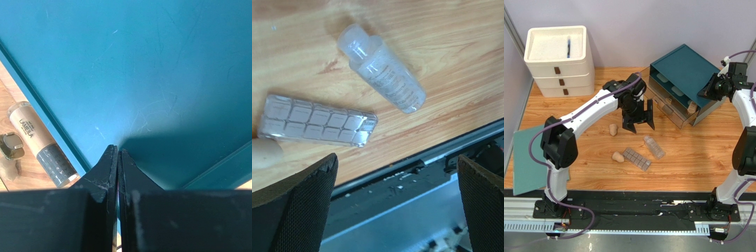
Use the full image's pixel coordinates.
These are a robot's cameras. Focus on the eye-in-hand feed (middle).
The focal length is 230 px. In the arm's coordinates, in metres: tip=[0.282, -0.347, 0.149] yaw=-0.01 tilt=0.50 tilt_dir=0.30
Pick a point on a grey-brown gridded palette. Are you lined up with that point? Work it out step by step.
Grey-brown gridded palette: at (315, 120)
Where the gripper would land: (339, 70)
Error right in the image ≈ -0.039 m
Error up in the image ≈ -0.048 m
Image right, in the arm's axes = (cos(yaw), sin(yaw)) = (cos(-0.01), sin(-0.01)) = (1.000, -0.010)
Image up, in the arm's axes = (-sin(yaw), cos(yaw)) = (0.010, 1.000)
Move = error right · image right + error up · image up = -0.039 · (1.000, -0.010) + (-0.048) · (0.010, 1.000) = (-0.039, -0.048) m
Target = tip + move = (0.282, -0.347) + (-0.039, -0.048) = (0.243, -0.395) m
Length of the move = √((-0.039)² + (-0.048)²) = 0.062 m
Lined up (within 0.02 m)? 0.062 ≥ 0.02, so no
